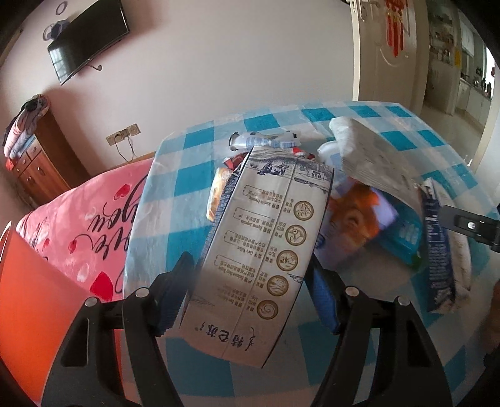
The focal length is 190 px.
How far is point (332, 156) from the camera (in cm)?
18.4
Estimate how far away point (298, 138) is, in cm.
22.1
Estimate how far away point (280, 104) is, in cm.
124.7
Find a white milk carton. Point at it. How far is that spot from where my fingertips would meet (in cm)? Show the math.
Where the fingertips would meet: pixel (246, 254), depth ~ 13.1 cm
White milk carton: pixel (259, 246), depth ~ 9.8 cm
Ahead = object depth - fingertip depth = 9.8 - 13.1 = -3.3 cm
Right of the fingertips ~ 0.7 cm
Down from the fingertips ~ -1.3 cm
Straight-line distance = sqrt(ahead**2 + right**2 + down**2) = sqrt((-3.3)**2 + 0.7**2 + (-1.3)**2) = 3.6 cm
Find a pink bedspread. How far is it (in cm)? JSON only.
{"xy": [84, 242], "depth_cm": 35.6}
